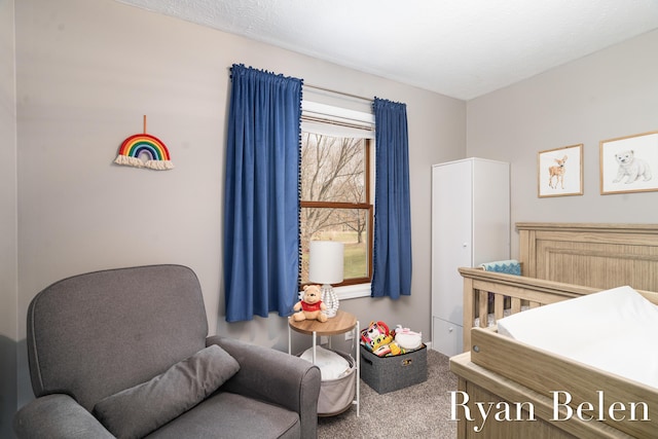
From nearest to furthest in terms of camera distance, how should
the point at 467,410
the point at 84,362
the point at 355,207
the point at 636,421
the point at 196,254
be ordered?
1. the point at 636,421
2. the point at 467,410
3. the point at 84,362
4. the point at 196,254
5. the point at 355,207

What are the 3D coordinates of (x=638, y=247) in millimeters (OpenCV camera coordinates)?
(2080, 186, 2094)

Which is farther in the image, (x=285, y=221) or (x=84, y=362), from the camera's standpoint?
(x=285, y=221)

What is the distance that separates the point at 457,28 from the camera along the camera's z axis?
208 cm

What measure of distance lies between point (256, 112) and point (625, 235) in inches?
106

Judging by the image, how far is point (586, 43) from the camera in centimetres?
227

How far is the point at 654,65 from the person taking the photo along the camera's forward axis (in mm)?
2105

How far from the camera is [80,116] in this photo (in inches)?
68.5

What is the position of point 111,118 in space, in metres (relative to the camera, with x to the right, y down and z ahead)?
(-1.26, -0.58, 1.81)

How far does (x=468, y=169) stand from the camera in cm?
273

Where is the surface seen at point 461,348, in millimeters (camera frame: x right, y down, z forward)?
(1194, 1162, 2820)

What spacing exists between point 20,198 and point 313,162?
1.83 meters

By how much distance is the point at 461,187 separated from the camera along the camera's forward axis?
110 inches

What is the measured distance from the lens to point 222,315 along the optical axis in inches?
84.2

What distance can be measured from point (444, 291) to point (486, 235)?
2.10 ft

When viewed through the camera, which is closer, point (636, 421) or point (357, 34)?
point (636, 421)

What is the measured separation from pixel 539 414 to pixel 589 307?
0.56 metres

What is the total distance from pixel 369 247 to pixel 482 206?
1.06 meters

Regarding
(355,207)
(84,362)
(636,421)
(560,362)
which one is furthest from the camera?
(355,207)

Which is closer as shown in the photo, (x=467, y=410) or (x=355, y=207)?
(x=467, y=410)

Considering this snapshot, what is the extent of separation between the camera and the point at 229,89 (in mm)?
2152

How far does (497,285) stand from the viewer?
6.42ft

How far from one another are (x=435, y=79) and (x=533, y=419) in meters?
2.77
